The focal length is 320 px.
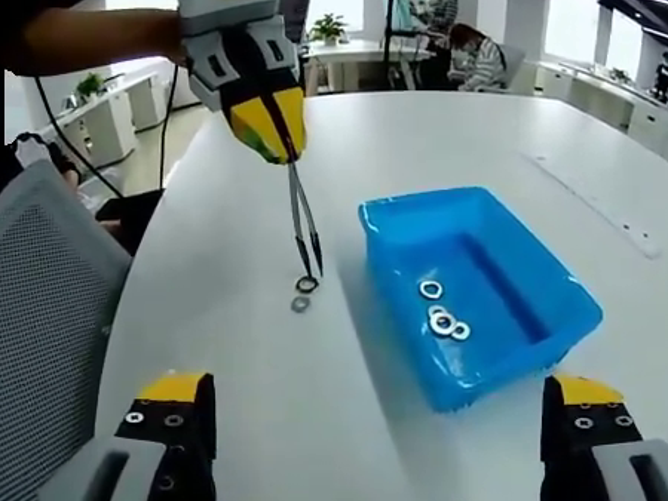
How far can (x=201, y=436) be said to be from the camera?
0.074m

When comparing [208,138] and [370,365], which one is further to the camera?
[208,138]

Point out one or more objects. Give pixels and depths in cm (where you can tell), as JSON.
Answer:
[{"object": "mesh chair", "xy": [9, 323]}, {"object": "container", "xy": [499, 234], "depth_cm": 24.2}]

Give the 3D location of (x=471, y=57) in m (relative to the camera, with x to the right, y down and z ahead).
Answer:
(0.943, -1.410, 1.796)

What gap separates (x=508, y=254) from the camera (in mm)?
234

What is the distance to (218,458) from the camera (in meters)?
0.153

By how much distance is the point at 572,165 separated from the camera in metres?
0.416

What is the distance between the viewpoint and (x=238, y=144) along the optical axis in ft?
1.722

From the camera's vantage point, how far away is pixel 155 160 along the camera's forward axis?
251.5cm

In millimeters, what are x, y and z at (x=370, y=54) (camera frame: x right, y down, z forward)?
(211, -1388, 1901)

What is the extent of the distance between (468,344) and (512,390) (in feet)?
0.154

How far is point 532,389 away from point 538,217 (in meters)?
0.224

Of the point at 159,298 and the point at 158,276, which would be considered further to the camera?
the point at 158,276

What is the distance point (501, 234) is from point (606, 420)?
0.687 feet

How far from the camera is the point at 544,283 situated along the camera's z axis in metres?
0.194

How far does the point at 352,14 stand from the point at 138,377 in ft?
14.529

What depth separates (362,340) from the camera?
21.5 centimetres
